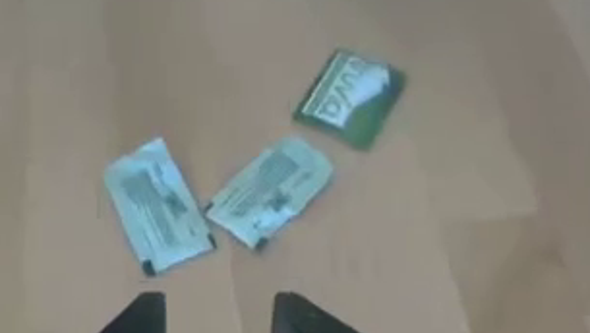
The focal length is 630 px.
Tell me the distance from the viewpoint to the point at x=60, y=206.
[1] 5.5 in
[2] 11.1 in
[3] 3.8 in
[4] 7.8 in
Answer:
[2] 11.1 in
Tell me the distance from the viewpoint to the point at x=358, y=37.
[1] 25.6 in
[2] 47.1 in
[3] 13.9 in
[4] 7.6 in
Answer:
[3] 13.9 in
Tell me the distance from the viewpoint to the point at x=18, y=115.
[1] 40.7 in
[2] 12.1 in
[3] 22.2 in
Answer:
[2] 12.1 in
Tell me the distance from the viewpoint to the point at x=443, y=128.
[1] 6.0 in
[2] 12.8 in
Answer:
[2] 12.8 in
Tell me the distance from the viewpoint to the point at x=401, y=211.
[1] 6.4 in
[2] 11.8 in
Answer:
[2] 11.8 in
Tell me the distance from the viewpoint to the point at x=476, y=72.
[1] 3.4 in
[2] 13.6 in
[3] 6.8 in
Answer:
[2] 13.6 in
